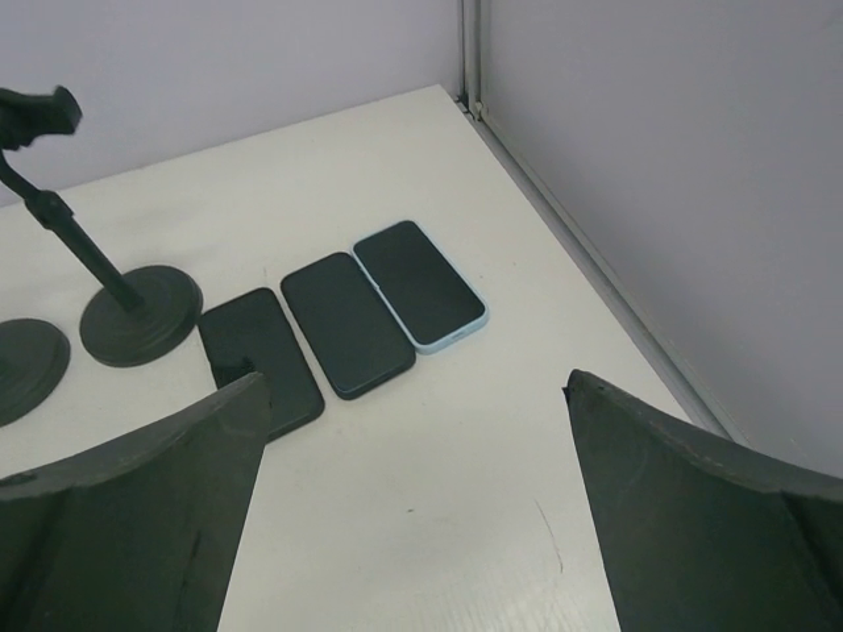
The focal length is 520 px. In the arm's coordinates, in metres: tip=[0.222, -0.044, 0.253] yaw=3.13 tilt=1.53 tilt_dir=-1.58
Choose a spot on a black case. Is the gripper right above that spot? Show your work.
Black case: at (246, 335)
Where the gripper would land: (456, 566)
Offset right in the image ≈ -0.178 m
Offset up in the image ≈ 0.191 m
Image right, in the arm's axes = (cos(yaw), sin(yaw)) = (cos(3.13), sin(3.13)) = (-1.000, 0.012)
Image up, in the arm's axes = (-sin(yaw), cos(yaw)) = (-0.012, -1.000)
Move = offset right × image right + offset up × image up = -0.178 × (-1.000, 0.012) + 0.191 × (-0.012, -1.000) = (0.176, -0.193) m
Target = tip + move = (0.222, -0.044) + (0.176, -0.193) = (0.398, -0.237) m
Distance to move = √(0.176² + (-0.193)²) = 0.261 m
Lined up (within 0.02 m)? 0.261 ≥ 0.02, so no
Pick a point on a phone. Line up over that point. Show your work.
Phone: at (431, 302)
Where the gripper would land: (456, 566)
Offset right in the image ≈ -0.013 m
Offset up in the image ≈ 0.215 m
Image right, in the arm's axes = (cos(yaw), sin(yaw)) = (cos(3.13), sin(3.13)) = (-1.000, 0.012)
Image up, in the arm's axes = (-sin(yaw), cos(yaw)) = (-0.012, -1.000)
Move = offset right × image right + offset up × image up = -0.013 × (-1.000, 0.012) + 0.215 × (-0.012, -1.000) = (0.010, -0.215) m
Target = tip + move = (0.222, -0.044) + (0.010, -0.215) = (0.232, -0.259) m
Distance to move = √(0.010² + (-0.215)²) = 0.215 m
Lined up already (within 0.02 m)? 0.215 ≥ 0.02, so no
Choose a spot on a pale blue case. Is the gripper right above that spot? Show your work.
Pale blue case: at (426, 349)
Where the gripper would land: (456, 566)
Offset right in the image ≈ -0.019 m
Offset up in the image ≈ 0.168 m
Image right, in the arm's axes = (cos(yaw), sin(yaw)) = (cos(3.13), sin(3.13)) = (-1.000, 0.012)
Image up, in the arm's axes = (-sin(yaw), cos(yaw)) = (-0.012, -1.000)
Move = offset right × image right + offset up × image up = -0.019 × (-1.000, 0.012) + 0.168 × (-0.012, -1.000) = (0.017, -0.168) m
Target = tip + move = (0.222, -0.044) + (0.017, -0.168) = (0.239, -0.212) m
Distance to move = √(0.017² + (-0.168)²) = 0.169 m
Lined up (within 0.02 m)? 0.169 ≥ 0.02, so no
